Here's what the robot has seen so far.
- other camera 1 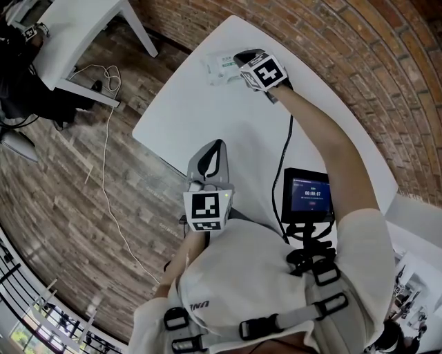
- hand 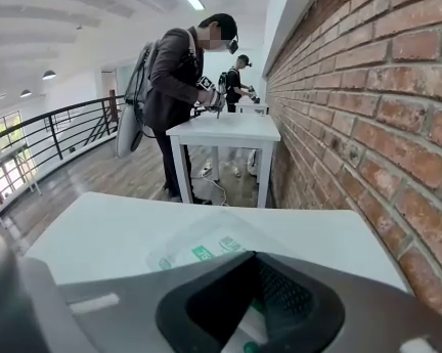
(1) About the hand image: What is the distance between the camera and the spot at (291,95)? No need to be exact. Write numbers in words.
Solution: eighty-five centimetres
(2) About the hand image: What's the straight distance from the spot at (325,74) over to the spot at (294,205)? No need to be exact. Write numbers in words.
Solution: sixty centimetres
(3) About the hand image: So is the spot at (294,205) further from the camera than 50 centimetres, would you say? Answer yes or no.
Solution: yes
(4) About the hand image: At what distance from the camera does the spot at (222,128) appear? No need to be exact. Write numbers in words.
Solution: eighty-two centimetres
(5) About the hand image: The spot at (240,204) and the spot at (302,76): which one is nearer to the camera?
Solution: the spot at (302,76)
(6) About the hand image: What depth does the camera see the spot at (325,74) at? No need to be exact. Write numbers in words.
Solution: thirty-nine centimetres
